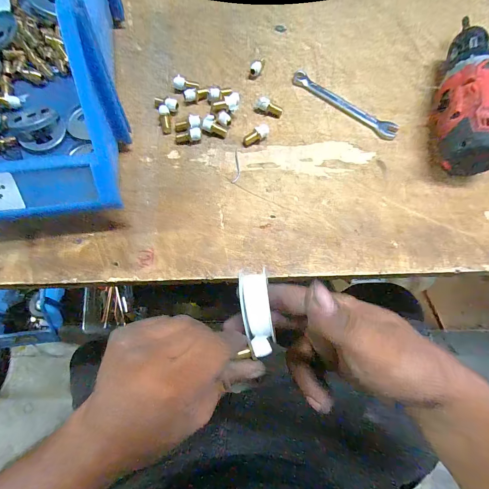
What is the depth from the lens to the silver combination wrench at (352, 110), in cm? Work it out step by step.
Opposite edges: (292, 77), (396, 135)
Real span across the view ≈ 13.6 cm
Span in the image = √((396 - 292)² + (135 - 77)²) = 119 px
Focal length ≈ 280 px
Distance from the camera = focal length · real span / span in the image = 280 · 13.6 / 119 = 32.0 cm
